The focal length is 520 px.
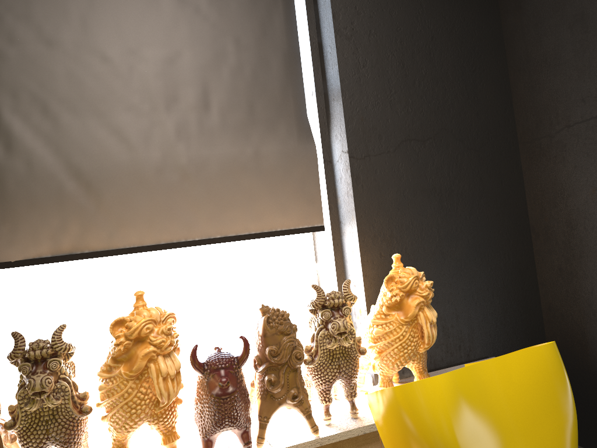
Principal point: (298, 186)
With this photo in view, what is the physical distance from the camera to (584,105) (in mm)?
2590

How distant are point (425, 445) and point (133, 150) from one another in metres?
1.79

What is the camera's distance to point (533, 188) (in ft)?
9.64

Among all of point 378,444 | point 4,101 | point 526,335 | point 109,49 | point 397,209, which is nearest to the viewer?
point 378,444

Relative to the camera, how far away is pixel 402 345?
2.11m

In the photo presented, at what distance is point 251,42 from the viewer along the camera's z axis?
2749mm

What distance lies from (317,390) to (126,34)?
1.88m

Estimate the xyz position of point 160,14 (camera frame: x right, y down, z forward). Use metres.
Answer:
(-0.69, -0.87, 2.60)

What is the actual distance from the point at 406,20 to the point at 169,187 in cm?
156

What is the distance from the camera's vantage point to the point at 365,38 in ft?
8.98

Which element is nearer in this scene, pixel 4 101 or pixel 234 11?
pixel 4 101

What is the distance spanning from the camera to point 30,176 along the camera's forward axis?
90.4 inches

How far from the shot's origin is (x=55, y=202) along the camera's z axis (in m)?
2.33

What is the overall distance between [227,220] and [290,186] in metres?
0.38

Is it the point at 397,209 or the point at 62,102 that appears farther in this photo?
the point at 397,209

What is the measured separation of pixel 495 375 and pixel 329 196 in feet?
4.58

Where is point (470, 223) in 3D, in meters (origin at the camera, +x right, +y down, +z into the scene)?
(0.95, 0.20, 2.85)

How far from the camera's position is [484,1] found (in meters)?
3.04

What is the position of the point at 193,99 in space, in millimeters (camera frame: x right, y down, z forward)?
(-533, -441, 2611)

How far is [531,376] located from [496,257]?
4.45 feet

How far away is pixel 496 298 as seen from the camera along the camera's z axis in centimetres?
285

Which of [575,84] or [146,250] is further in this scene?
[575,84]

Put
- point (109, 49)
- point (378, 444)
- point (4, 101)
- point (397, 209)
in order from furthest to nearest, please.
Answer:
point (397, 209) → point (109, 49) → point (4, 101) → point (378, 444)
